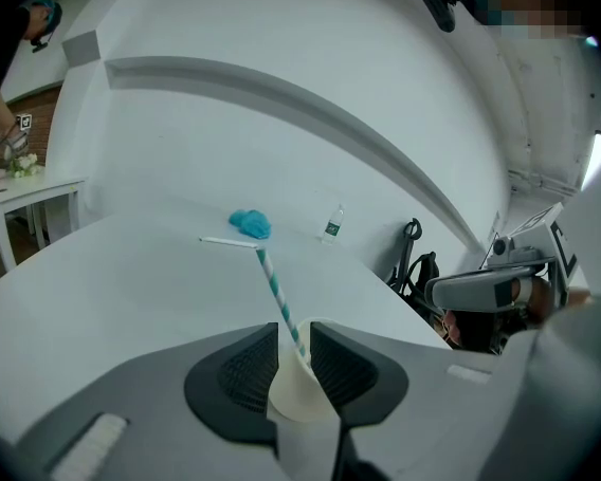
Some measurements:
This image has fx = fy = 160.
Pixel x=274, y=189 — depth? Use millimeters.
The camera is separated from pixel x=274, y=189 by 909 millimeters.
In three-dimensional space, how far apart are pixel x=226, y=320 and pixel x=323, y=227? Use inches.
The estimated distance from pixel x=323, y=227 to pixel x=226, y=320 is 37.2 inches.
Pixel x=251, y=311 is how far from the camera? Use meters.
Along the camera's viewing axis, pixel x=251, y=311 is 0.242 meters out.
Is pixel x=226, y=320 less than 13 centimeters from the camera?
no
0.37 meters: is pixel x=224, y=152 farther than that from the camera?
yes
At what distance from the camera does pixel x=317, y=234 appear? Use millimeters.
Relative to the camera, pixel x=317, y=234 sits at a depth of 1092 millimeters.
